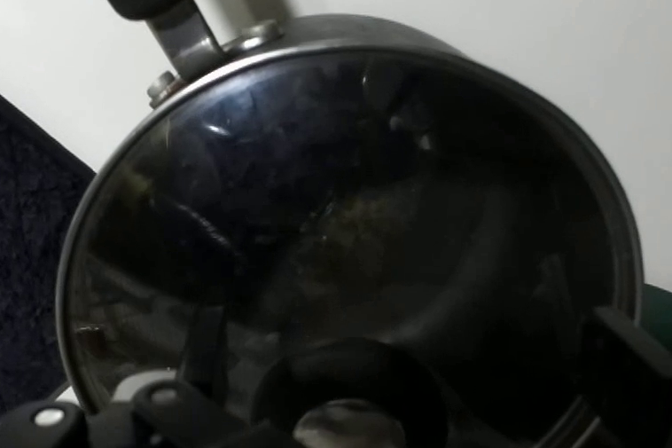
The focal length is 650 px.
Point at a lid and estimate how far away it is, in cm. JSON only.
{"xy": [362, 197], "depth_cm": 32.3}
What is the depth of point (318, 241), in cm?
33.2
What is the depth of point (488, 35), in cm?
29.3
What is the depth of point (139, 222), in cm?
20.5
